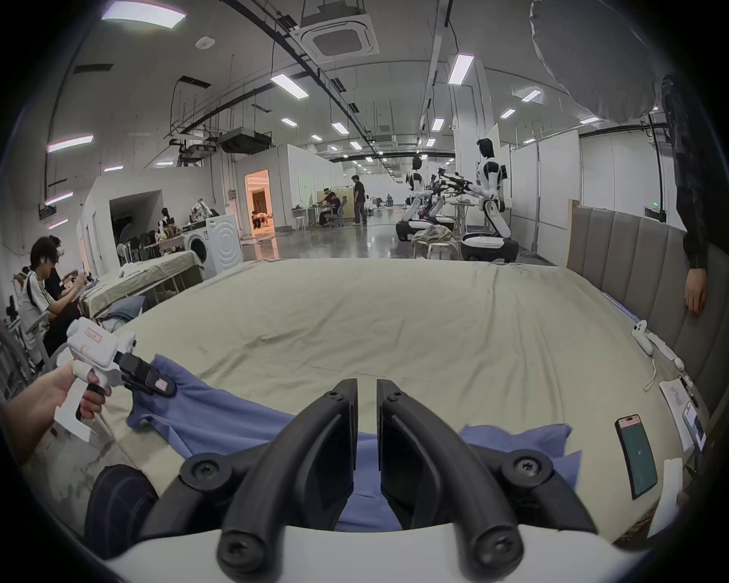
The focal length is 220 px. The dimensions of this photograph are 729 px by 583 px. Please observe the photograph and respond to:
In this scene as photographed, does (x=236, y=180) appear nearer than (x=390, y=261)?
No

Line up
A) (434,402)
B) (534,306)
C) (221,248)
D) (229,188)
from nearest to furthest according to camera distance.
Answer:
(434,402), (534,306), (221,248), (229,188)

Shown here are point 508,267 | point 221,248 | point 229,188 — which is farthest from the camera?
point 229,188

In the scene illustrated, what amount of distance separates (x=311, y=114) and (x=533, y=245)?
872.0 centimetres

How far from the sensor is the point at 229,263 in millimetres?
2544

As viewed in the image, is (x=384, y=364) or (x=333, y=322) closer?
(x=384, y=364)

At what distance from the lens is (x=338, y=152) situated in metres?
7.189

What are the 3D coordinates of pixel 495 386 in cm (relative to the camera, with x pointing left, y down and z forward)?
(-22.4, 16.2, 30.2)

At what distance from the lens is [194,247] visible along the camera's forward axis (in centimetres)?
221.8

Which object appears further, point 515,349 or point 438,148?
point 438,148

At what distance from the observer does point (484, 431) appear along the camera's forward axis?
229 mm

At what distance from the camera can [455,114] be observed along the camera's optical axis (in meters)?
4.240

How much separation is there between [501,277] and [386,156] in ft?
26.280

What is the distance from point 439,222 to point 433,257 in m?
3.484

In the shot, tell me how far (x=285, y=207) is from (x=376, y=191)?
3276mm

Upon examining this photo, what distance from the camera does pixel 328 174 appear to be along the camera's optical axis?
745.6 cm

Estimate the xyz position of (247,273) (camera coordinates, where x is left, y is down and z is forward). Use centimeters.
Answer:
(61.6, -9.7, 103.0)

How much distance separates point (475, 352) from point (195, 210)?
3176mm

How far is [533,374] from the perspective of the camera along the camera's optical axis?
30.8 cm

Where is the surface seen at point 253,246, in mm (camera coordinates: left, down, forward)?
(2819, -1138, 4936)

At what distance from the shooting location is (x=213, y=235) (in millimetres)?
2211

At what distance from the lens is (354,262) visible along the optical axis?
1.061 meters

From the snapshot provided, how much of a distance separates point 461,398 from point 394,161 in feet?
27.896
